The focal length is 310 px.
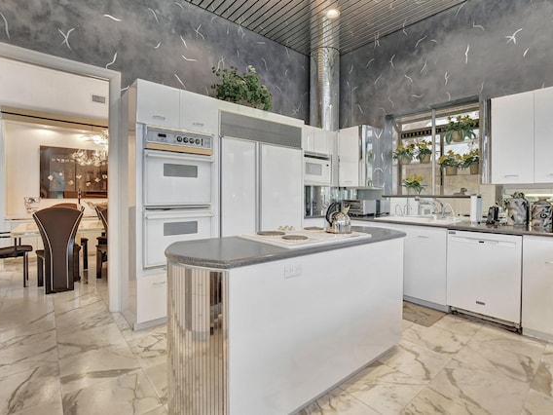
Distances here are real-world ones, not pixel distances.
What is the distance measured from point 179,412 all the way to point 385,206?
381 cm

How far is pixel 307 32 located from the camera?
14.0 feet

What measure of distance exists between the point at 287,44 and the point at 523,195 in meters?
3.61

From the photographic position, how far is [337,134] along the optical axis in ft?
14.9

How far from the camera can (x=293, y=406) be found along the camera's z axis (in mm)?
1625

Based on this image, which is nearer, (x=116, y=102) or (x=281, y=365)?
(x=281, y=365)

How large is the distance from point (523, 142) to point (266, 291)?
2952 millimetres

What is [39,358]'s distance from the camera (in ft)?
7.56

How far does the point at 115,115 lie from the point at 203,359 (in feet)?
8.79

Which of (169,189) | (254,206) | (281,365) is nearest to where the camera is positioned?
(281,365)

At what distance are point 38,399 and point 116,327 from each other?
3.33 ft

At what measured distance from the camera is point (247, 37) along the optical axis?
4.22 metres

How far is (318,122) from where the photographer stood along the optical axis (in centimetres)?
455

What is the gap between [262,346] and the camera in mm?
1484

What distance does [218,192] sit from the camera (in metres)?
3.17

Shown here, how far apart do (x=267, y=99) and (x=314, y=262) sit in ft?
8.33

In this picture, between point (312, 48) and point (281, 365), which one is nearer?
point (281, 365)

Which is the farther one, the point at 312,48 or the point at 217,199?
the point at 312,48

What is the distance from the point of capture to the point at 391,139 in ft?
14.8

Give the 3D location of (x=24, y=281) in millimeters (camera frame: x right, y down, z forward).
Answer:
(-3379, 987, 4227)

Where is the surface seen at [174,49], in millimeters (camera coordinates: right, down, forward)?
(-1137, -1770, 3499)

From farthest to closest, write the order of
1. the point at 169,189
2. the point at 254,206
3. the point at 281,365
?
1. the point at 254,206
2. the point at 169,189
3. the point at 281,365

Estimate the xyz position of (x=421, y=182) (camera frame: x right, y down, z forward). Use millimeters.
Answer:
(1978, -340, 4233)
